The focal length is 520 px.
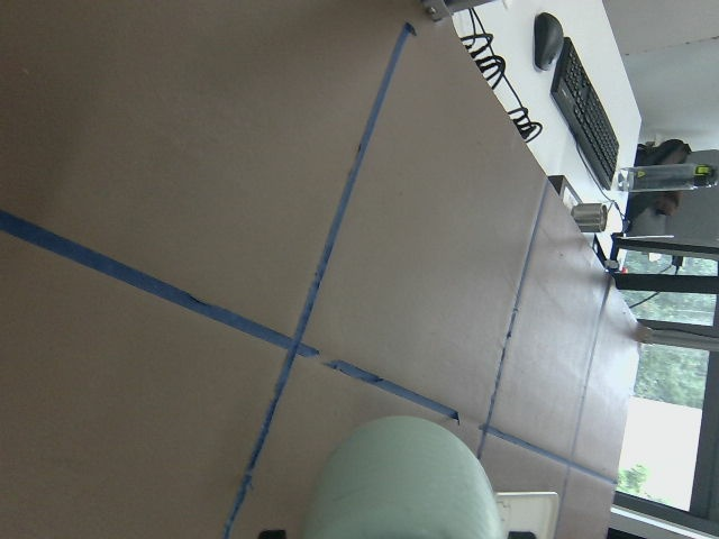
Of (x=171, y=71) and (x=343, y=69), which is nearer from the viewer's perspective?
(x=171, y=71)

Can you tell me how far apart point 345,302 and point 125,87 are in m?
0.251

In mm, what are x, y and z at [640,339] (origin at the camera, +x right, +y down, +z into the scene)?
(744, 178, 1383)

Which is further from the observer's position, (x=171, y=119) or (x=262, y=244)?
(x=262, y=244)

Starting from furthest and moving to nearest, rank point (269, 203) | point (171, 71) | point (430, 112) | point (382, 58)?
1. point (430, 112)
2. point (382, 58)
3. point (269, 203)
4. point (171, 71)

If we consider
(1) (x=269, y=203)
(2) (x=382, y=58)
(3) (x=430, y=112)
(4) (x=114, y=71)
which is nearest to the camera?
(4) (x=114, y=71)

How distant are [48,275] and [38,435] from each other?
9.0 centimetres

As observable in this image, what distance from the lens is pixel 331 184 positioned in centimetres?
46.0

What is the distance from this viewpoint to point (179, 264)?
35.2cm

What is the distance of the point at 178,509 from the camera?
1.185 ft

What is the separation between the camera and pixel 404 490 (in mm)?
134

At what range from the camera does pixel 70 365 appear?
303 millimetres

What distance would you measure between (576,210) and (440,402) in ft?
1.861

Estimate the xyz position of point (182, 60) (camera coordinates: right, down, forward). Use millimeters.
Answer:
(-118, -141, 346)

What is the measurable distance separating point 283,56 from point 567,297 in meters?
0.715

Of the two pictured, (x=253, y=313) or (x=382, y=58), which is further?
(x=382, y=58)

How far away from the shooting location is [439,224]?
596mm

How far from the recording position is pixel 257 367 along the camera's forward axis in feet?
1.336

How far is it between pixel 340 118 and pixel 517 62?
600mm

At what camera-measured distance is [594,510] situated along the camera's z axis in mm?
1153

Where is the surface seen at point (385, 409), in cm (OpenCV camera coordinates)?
(2.7, 14.1, 53.8)

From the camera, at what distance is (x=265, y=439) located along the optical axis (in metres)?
0.417

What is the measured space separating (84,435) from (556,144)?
3.380 ft
